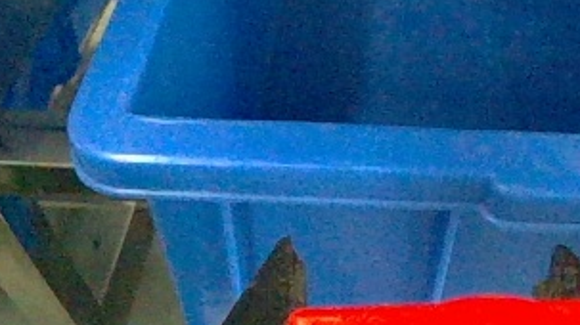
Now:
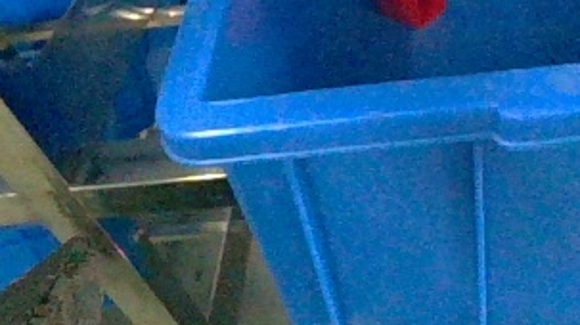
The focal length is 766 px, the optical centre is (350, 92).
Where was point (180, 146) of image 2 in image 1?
[95, 166]
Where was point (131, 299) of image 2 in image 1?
[16, 281]
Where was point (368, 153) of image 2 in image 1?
[324, 205]
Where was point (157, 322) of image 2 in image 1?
[43, 306]
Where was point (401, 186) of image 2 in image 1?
[355, 244]
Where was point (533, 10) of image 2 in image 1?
[499, 32]
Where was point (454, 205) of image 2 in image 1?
[413, 272]
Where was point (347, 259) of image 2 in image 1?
hidden
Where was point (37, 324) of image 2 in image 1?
on the gripper
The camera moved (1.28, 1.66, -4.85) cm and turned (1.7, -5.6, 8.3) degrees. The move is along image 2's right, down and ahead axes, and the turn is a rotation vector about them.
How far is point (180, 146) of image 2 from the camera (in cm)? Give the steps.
In image 1: (95, 166)
Lens distortion: small
Without the rotation = (95, 166) rotated by (-1.7, 5.6, -8.3) degrees = (189, 217)
Parallax in y = 217 − 146 = 71 px
Pixels from centre = 217 − 92 = 125 px
Depth = (focal length × move down − pixels from centre × move ahead) ÷ parallax = (766 × 1.66 − 125 × (-4.85)) ÷ 71 = (1271.56 − (-606.25)) ÷ 71 = 1877.81 ÷ 71 = 26.4 cm
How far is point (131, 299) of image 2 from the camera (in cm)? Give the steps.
In image 1: (16, 281)
Lens distortion: small
Without the rotation = (16, 281) rotated by (-1.7, 5.6, -8.3) degrees = (130, 338)
Parallax in y = 338 − 299 = 39 px
Pixels from centre = 338 − 92 = 246 px
Depth = (focal length × move down − pixels from centre × move ahead) ÷ parallax = (766 × 1.66 − 246 × (-4.85)) ÷ 39 = (1271.56 − (-1193.1)) ÷ 39 = 2464.66 ÷ 39 = 63.2 cm
